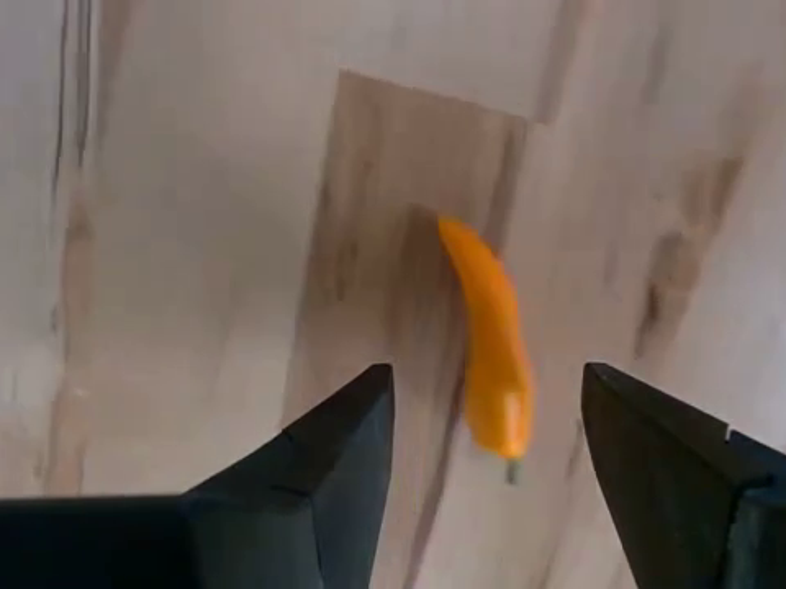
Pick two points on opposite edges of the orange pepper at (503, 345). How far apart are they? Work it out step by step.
True span ≈ 1.3 cm
Edges: (468, 351), (524, 343)
Apparent span = √((524 − 468)² + (351 − 343)²) = 57 px
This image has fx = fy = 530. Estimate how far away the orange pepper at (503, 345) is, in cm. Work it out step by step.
Distance from the camera = focal length × true span / apparent span = 530 × 1.3 / 57 = 12.1 cm
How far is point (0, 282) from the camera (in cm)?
11.9
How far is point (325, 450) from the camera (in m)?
0.069
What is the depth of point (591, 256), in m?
0.127
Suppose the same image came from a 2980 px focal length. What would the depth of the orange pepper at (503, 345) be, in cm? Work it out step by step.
Distance from the camera = focal length × true span / apparent span = 2980 × 1.3 / 57 = 68.0 cm
